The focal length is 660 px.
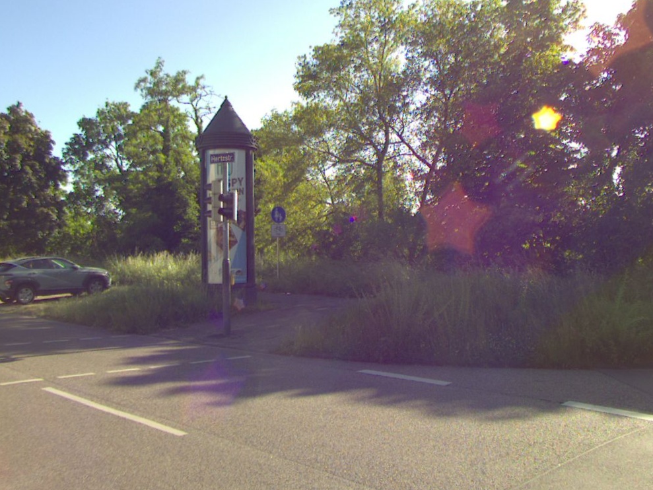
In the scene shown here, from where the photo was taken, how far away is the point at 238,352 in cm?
1071

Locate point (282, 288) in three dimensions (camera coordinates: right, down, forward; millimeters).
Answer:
(-1479, 1380, 21566)

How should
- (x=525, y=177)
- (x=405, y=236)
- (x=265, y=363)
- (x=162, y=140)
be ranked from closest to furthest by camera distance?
(x=265, y=363), (x=405, y=236), (x=525, y=177), (x=162, y=140)

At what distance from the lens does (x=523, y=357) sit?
9.85 metres

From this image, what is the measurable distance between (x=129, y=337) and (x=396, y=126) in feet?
45.6

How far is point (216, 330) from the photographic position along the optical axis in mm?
13275

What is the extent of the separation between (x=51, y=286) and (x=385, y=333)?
16.8 metres

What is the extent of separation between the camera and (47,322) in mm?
15650

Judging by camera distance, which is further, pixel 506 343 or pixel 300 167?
pixel 300 167

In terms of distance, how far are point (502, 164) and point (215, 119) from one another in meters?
11.4

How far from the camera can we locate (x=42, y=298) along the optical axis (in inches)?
907

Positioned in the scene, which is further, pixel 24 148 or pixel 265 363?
pixel 24 148

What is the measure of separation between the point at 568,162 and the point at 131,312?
18092 mm

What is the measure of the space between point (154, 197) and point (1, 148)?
482 inches

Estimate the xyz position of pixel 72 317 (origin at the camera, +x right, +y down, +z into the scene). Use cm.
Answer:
(-655, 181, 1649)

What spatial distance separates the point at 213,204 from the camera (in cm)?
1329

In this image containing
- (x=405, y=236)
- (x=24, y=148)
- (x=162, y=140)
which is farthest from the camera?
(x=24, y=148)

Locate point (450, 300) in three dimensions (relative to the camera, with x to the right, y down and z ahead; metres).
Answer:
(2.05, 0.88, 11.05)

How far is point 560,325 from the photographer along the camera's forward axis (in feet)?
34.0

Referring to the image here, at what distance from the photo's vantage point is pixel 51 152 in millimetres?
46448

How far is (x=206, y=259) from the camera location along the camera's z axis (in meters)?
17.2

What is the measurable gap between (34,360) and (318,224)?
21458 mm

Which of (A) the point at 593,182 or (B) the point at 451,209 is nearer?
(A) the point at 593,182
